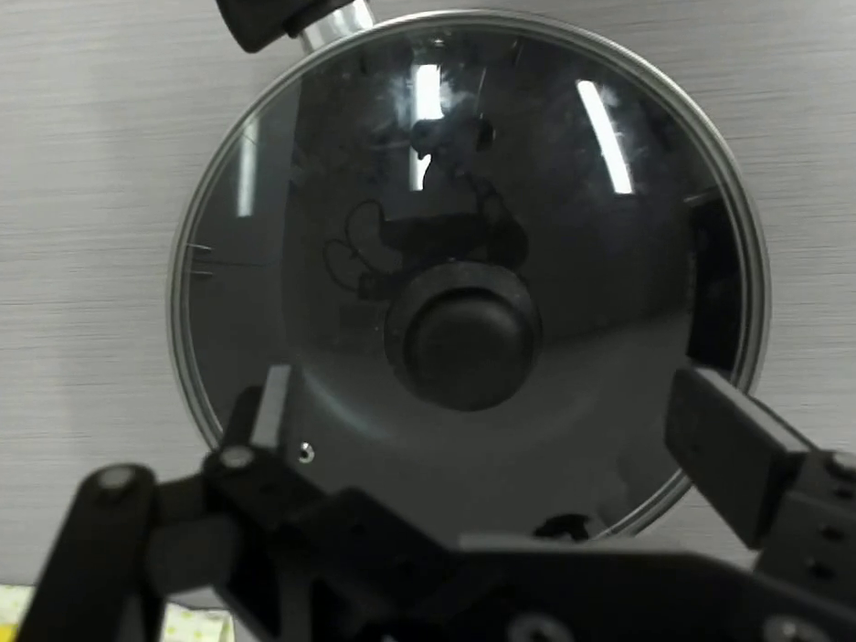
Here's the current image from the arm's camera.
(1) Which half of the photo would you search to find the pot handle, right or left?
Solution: Left
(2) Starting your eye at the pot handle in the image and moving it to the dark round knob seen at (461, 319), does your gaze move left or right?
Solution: Right
